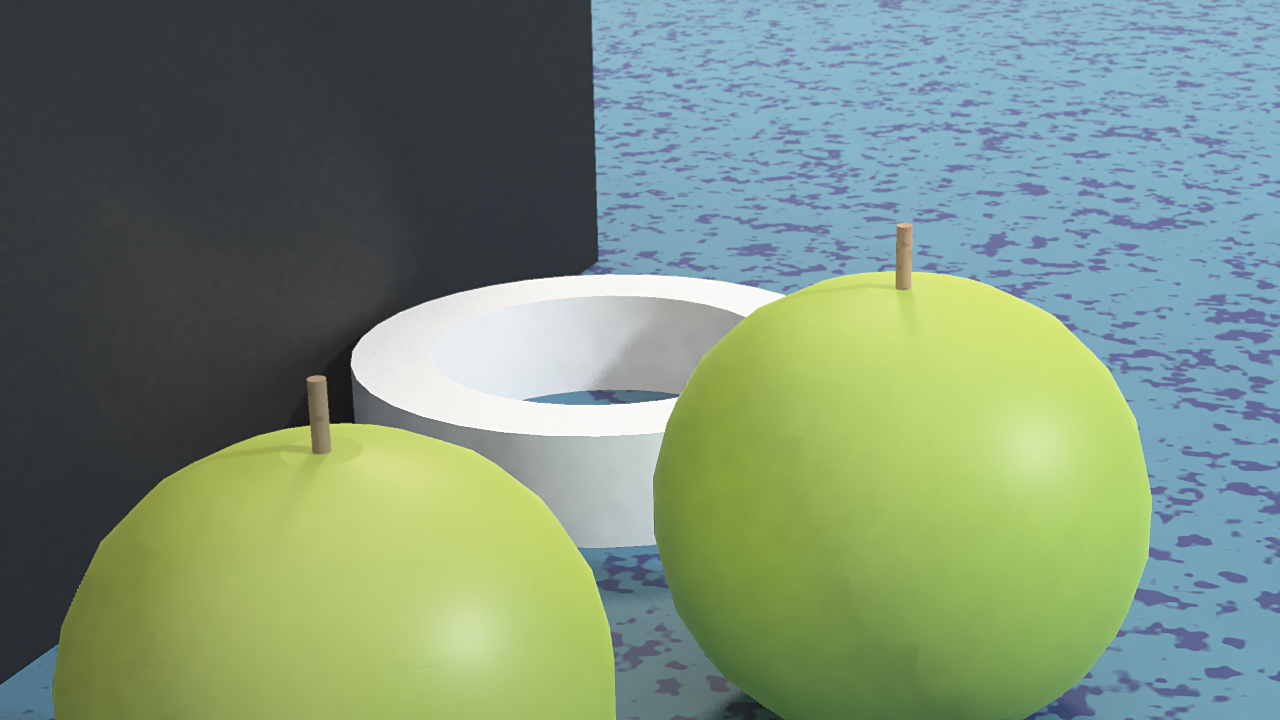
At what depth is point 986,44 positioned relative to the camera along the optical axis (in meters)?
0.924

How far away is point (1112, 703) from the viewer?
1.130 feet

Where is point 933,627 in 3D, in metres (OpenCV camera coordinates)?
(0.043, 0.039, 0.296)

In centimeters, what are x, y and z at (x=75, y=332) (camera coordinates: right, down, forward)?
(-10.2, -0.5, 36.9)

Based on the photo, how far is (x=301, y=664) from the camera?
0.245 metres

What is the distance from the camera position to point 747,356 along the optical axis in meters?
0.316

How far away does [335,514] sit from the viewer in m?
0.256

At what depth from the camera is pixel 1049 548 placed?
298mm

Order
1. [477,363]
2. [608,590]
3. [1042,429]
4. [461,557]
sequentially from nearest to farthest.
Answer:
[461,557]
[1042,429]
[608,590]
[477,363]

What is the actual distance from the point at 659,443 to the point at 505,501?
5.34 inches

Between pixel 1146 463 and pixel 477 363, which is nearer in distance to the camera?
pixel 1146 463

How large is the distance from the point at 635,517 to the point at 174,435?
93 mm

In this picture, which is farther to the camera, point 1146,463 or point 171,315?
point 1146,463

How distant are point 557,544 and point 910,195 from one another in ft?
1.370

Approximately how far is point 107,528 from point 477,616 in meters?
0.154

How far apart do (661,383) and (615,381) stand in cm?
1.1

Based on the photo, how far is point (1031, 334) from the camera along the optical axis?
313 mm

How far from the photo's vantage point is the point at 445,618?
251 mm

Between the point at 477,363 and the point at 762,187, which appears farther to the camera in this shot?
the point at 762,187

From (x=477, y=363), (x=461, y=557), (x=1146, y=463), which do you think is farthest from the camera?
(x=477, y=363)

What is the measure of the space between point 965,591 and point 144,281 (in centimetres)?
17.6

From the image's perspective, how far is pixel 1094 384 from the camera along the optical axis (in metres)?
0.313

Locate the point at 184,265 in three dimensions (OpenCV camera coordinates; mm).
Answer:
(-89, -19, 400)
